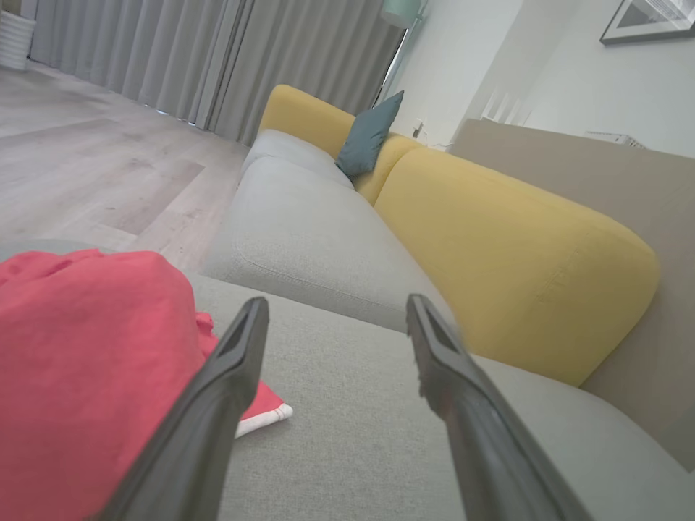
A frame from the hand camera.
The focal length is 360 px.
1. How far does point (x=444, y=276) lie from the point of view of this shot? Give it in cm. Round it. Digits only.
100
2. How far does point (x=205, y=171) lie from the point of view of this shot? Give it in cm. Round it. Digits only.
218
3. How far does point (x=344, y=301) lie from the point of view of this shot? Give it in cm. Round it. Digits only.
69
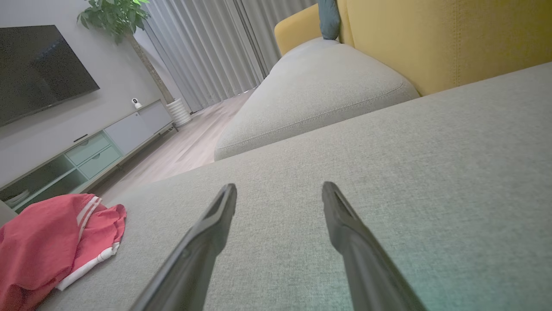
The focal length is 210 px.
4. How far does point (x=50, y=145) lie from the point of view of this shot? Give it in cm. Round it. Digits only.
192
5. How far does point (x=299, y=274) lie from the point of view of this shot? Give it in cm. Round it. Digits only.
14
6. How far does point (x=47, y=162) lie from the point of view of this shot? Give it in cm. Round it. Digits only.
164
